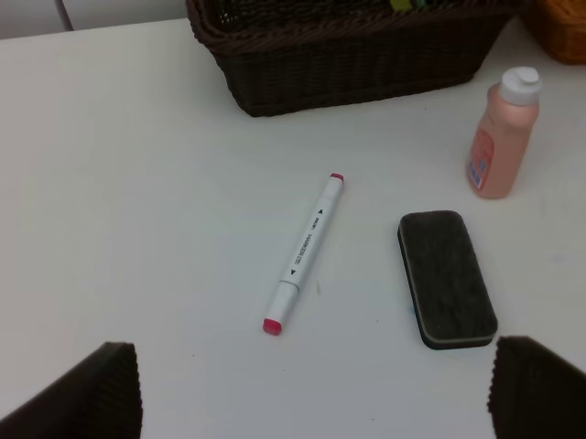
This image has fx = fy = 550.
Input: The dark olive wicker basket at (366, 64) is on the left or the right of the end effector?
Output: Right.
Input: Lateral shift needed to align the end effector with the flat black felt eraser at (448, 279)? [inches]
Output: 4 inches right.
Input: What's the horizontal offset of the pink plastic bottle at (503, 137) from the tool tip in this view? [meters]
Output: 0.16 meters right.
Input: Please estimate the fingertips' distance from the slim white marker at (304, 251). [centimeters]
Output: 33 centimeters.
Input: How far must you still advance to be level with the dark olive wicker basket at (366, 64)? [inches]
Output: 17 inches.
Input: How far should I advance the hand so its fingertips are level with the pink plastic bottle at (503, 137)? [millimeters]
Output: 317 millimeters.
